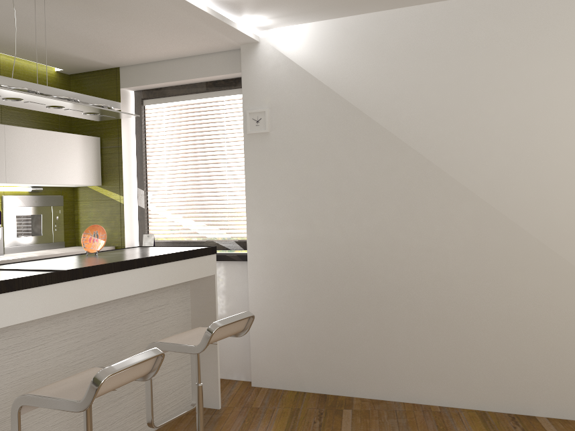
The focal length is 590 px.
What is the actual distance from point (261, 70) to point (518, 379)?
283 centimetres

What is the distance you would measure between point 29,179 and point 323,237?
7.50 ft

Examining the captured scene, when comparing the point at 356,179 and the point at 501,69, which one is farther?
the point at 356,179

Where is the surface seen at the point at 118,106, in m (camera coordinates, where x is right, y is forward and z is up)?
(-1.04, 3.62, 0.67)

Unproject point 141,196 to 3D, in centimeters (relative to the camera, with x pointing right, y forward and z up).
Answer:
(-132, 531, 17)

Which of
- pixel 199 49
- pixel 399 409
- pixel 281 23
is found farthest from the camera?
pixel 199 49

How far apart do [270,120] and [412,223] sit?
1320mm

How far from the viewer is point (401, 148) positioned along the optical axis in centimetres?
416

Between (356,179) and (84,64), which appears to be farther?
(84,64)

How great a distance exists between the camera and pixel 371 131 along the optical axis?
13.9 feet

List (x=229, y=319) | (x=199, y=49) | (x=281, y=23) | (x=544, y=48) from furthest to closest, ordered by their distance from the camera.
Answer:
(x=199, y=49), (x=281, y=23), (x=544, y=48), (x=229, y=319)

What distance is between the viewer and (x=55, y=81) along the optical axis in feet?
17.1

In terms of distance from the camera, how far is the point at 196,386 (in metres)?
3.10

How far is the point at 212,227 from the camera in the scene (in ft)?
16.7

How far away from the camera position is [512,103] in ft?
12.7

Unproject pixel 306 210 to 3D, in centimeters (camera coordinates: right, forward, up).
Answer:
(14, 444, 4)

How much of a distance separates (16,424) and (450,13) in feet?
11.5

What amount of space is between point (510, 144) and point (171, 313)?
249 centimetres

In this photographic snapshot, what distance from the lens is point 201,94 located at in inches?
200

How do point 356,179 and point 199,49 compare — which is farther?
point 199,49

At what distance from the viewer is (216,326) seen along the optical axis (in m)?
2.85

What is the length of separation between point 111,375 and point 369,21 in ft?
10.2

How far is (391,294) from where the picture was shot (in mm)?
4219
